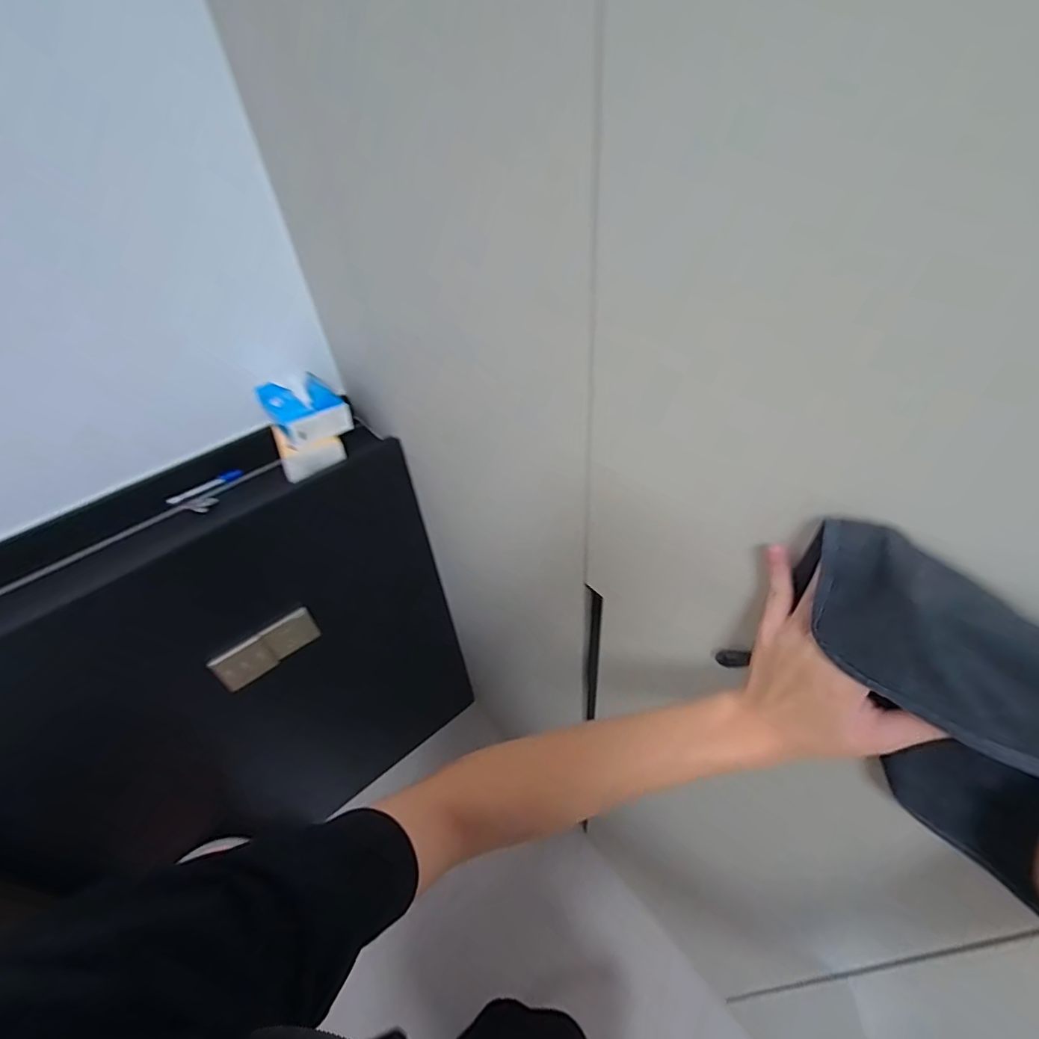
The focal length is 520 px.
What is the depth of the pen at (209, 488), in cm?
87.5
